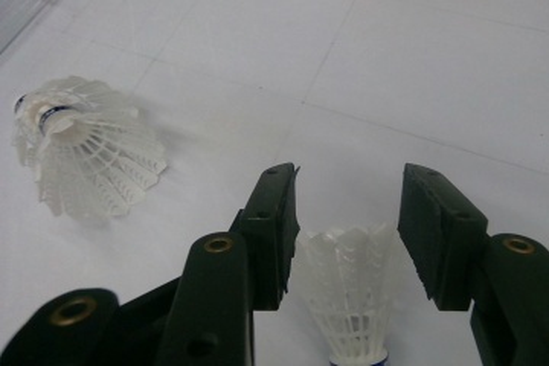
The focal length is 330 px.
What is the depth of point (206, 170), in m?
0.203
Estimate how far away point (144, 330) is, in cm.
6.2
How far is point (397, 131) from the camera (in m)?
0.200
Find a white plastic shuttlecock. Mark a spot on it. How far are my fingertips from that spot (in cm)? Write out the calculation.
Where the fingertips would meet: at (348, 202), depth ≈ 11.2 cm
White plastic shuttlecock: at (105, 180), depth ≈ 20.4 cm
Forward = object depth - fingertip depth = 20.4 - 11.2 = 9.2 cm
Right of the fingertips ≈ -14.3 cm
Down from the fingertips ≈ -0.8 cm
Distance = √(forward² + right² + down²) = √(9.2² + (-14.3)² + (-0.8)²) = 17.0 cm
